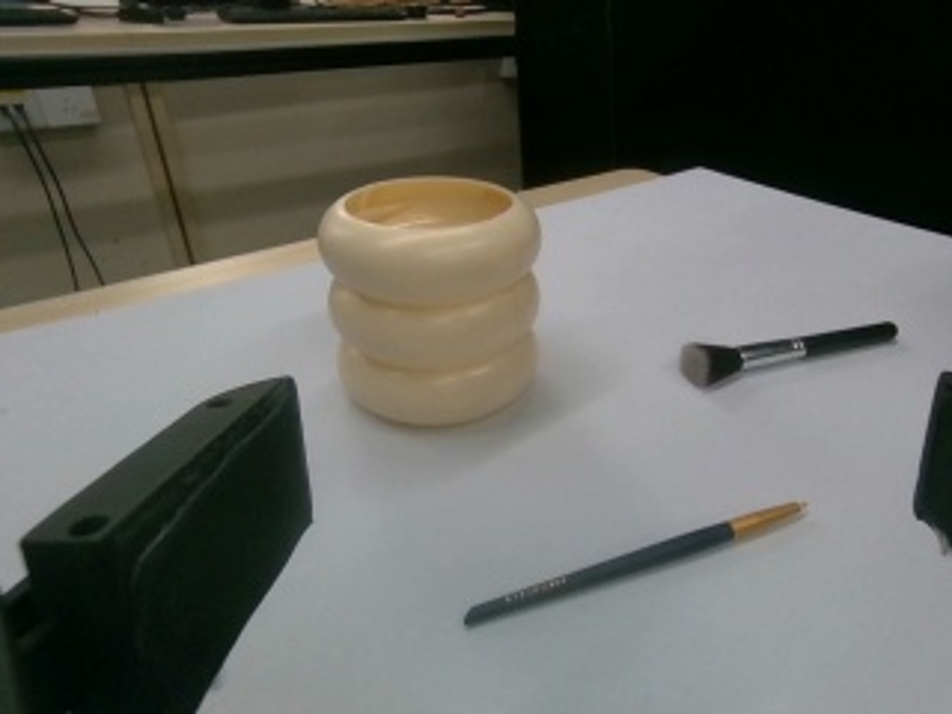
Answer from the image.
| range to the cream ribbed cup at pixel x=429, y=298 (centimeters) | 27.5 |
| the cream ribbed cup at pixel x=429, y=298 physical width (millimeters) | 96 |
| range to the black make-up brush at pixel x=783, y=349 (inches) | 14.5 |
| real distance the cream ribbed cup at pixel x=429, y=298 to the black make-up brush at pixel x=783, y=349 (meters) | 0.208 |
